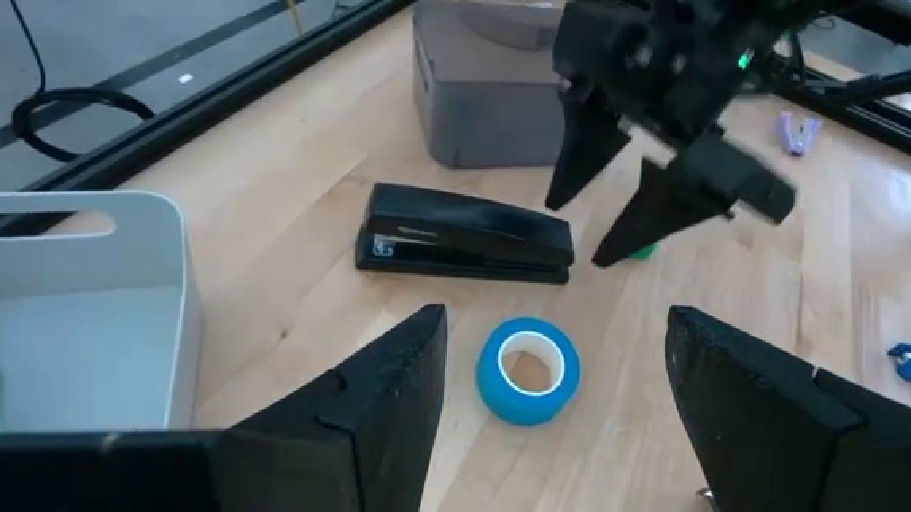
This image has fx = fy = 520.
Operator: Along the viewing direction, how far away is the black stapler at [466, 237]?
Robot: 34.4 cm.
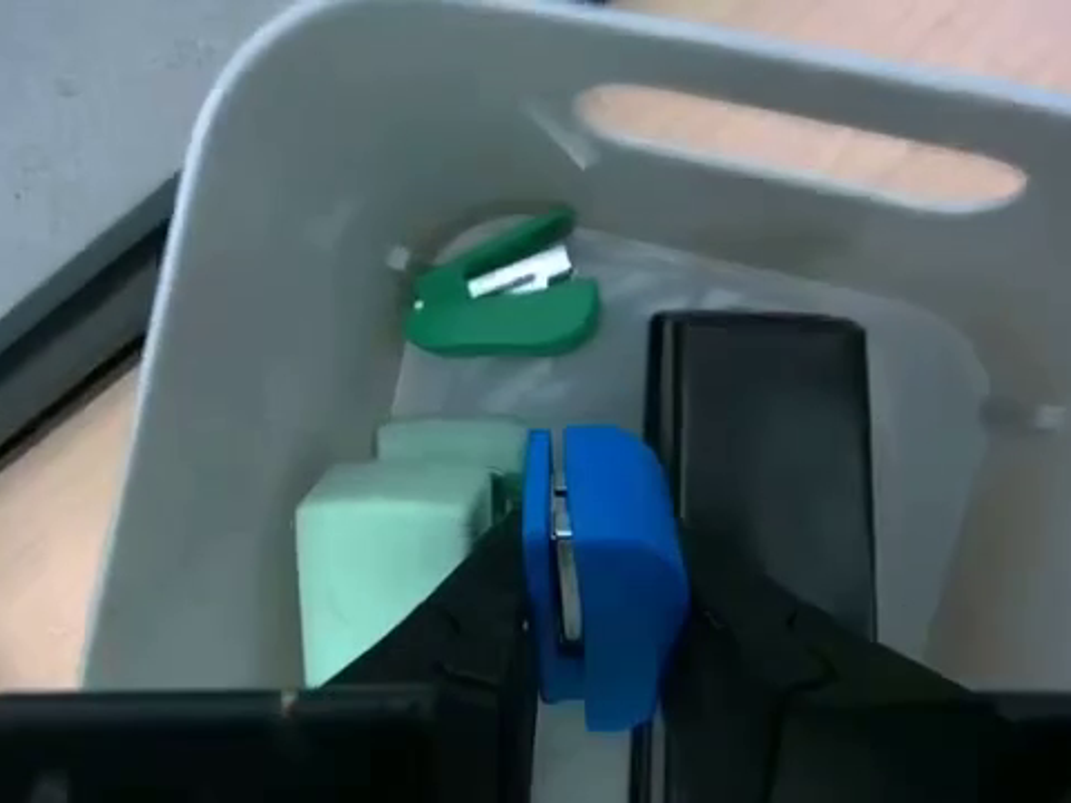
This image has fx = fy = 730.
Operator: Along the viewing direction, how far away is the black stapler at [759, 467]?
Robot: 10.7 cm.
